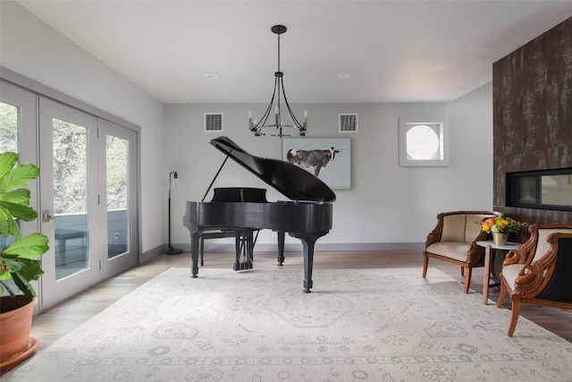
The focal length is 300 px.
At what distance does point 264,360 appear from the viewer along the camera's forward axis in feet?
6.22

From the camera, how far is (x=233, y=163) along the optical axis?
5.24 m

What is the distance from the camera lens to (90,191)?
339 centimetres

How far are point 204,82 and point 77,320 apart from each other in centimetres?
317

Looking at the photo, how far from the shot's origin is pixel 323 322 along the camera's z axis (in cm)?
242

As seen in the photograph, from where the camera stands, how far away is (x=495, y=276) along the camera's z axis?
3.31m

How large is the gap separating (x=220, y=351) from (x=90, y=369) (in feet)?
2.50

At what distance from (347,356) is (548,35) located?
342cm

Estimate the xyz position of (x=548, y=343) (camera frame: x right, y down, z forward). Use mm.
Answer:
(1820, 1060, 2076)

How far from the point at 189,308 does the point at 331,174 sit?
10.8ft

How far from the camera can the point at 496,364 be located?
184cm

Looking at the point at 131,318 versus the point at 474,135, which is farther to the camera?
the point at 474,135

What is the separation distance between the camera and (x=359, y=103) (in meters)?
5.28

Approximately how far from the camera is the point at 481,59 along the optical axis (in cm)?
350

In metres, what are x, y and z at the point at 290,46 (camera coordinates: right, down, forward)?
(0.05, -1.51, 3.13)

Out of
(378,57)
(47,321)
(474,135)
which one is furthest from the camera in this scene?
(474,135)

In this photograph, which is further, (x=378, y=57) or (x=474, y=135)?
(x=474, y=135)

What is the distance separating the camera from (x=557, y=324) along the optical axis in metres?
2.41

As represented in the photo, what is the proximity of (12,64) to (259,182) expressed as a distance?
11.3 feet

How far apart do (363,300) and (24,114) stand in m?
3.42

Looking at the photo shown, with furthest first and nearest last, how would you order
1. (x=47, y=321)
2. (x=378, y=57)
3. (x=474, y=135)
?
(x=474, y=135)
(x=378, y=57)
(x=47, y=321)

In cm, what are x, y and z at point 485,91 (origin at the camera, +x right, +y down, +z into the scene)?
(335, -167, 502)

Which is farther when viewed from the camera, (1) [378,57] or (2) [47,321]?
(1) [378,57]
